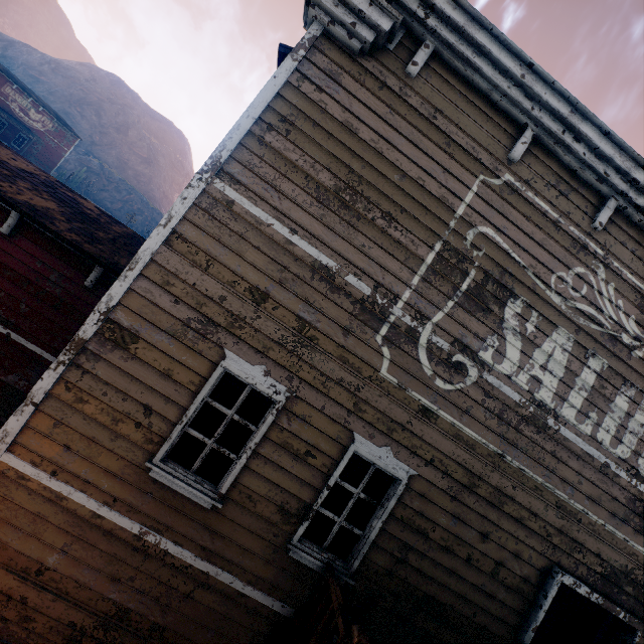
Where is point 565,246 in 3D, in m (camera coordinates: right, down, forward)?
(3.67, -1.15, 4.87)

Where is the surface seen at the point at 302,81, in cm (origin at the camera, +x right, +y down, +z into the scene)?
(-26, -322, 430)

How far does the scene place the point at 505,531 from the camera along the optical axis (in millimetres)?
4617

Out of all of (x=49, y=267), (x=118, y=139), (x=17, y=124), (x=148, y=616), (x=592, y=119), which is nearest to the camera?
(x=148, y=616)

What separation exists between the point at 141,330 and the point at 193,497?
2.12 metres

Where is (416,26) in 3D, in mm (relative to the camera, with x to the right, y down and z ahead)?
(1300, -4081, 4449)

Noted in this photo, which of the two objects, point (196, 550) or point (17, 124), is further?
point (17, 124)

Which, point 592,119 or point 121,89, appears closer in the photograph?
point 592,119

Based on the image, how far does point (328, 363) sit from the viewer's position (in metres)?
4.25

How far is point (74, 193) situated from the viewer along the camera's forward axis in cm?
819

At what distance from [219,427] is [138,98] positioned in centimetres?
10122

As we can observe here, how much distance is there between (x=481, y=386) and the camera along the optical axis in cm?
459

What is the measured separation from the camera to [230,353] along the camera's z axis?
4.04 metres

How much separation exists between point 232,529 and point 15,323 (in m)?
5.90

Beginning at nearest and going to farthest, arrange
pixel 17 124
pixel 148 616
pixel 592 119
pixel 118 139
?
1. pixel 148 616
2. pixel 592 119
3. pixel 17 124
4. pixel 118 139

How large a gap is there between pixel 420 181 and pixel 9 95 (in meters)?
50.1

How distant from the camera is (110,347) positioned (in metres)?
3.85

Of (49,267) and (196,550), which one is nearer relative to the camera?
(196,550)

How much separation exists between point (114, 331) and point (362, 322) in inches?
121

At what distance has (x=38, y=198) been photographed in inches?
268

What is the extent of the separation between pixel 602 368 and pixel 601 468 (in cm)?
150

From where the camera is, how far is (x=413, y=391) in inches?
174

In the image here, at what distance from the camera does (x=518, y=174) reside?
4770 millimetres
